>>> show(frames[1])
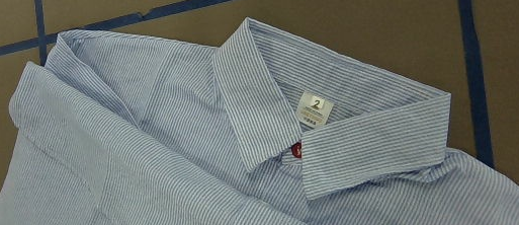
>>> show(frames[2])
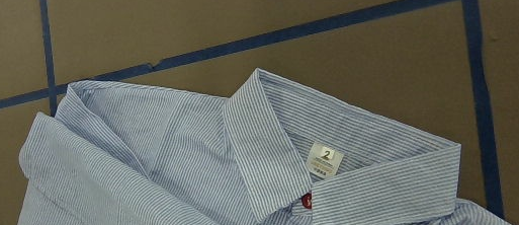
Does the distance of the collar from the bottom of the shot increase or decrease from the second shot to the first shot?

increase

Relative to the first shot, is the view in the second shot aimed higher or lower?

higher

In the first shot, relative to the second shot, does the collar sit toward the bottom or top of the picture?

top

